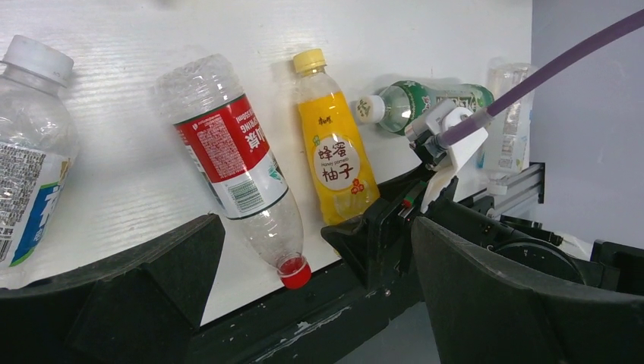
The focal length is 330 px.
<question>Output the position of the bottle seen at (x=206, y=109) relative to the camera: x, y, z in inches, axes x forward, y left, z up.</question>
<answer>(9.5, 3.5, 2.2)</answer>
